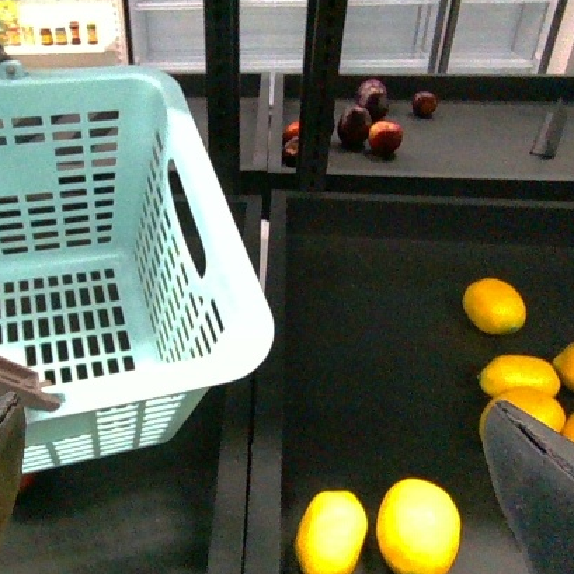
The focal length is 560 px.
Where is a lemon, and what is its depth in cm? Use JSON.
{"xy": [418, 519], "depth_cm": 45.8}
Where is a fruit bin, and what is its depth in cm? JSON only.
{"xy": [9, 197], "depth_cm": 52.2}
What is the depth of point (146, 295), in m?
0.554
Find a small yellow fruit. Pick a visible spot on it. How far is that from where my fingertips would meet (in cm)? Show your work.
Where the fingertips would meet: at (251, 417), depth ≈ 10.0 cm
Small yellow fruit: at (330, 534), depth ≈ 46.1 cm
Forward = object depth - fingertip depth = 46.1 - 10.0 = 36.1 cm
Right of the fingertips ≈ 9.4 cm
Down from the fingertips ≈ 17.8 cm
Distance = √(forward² + right² + down²) = √(36.1² + 9.4² + 17.8²) = 41.3 cm
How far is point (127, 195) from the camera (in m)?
0.549
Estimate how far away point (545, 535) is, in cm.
8.6
